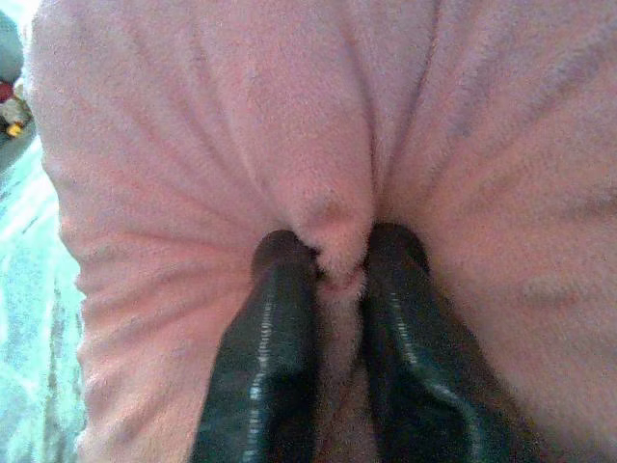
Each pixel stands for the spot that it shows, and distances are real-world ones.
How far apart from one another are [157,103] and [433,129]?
0.225 ft

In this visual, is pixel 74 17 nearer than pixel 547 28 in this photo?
No

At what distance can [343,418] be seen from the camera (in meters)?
0.078

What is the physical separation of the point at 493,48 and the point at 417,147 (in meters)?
0.023

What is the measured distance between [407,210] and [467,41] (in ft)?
0.119

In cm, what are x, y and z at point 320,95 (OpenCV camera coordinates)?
(0.1, -2.8, 7.8)

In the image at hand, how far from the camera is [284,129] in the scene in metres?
0.080

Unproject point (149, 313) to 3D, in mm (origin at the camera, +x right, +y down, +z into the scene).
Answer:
(-46, 22, 109)

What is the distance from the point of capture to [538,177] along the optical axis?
0.074 meters

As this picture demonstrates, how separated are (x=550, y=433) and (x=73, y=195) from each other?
12.8 centimetres

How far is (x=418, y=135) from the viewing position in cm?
8.4

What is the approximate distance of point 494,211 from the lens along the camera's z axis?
0.263ft

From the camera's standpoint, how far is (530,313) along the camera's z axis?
0.074 m

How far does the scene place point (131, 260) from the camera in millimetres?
112

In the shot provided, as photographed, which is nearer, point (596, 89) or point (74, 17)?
point (596, 89)

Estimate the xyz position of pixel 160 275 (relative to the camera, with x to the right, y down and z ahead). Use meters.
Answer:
(-0.043, 0.012, 0.110)

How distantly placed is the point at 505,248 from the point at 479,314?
1.5 cm

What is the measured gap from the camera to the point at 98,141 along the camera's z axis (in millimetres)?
107

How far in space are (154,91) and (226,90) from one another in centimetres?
2.4

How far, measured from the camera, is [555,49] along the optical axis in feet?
0.224
